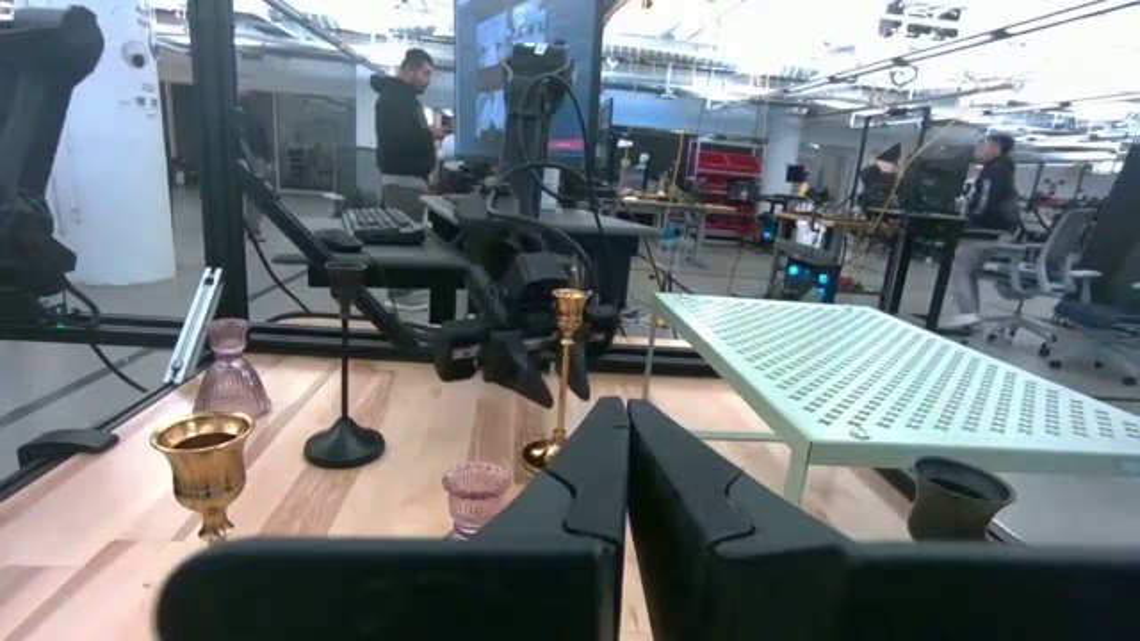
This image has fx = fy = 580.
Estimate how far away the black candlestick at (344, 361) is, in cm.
48.9
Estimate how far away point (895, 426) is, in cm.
29.2
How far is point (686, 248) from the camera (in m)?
4.434
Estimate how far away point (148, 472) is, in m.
0.456
